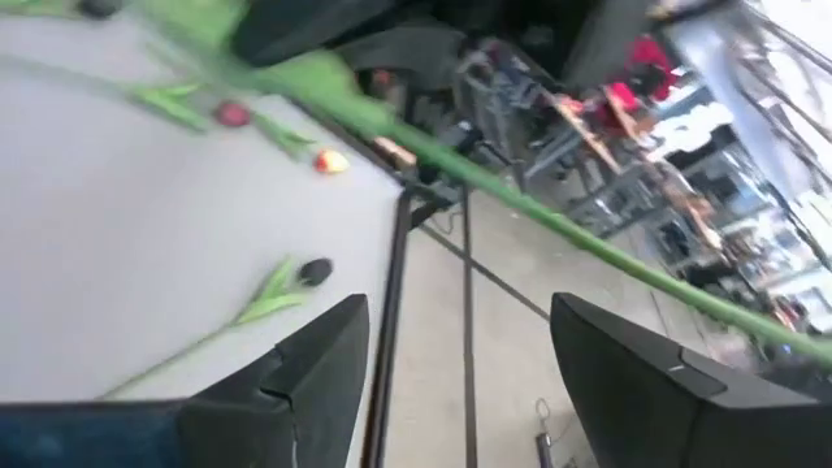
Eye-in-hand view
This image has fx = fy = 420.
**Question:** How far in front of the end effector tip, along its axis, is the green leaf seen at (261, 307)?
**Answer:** 34 centimetres forward.

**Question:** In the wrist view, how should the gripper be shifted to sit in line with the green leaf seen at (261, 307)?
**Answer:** Move the gripper 20 centimetres left and 20 centimetres down.

